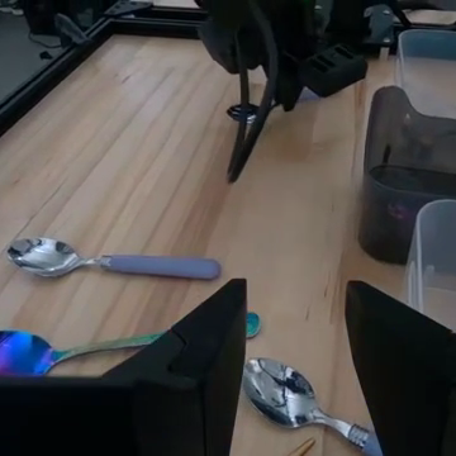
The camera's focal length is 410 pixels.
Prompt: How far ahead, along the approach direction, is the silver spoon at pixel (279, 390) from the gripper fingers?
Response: Approx. 10.5 centimeters

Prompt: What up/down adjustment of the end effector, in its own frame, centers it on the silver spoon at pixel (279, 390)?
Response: Down by 12.1 centimeters

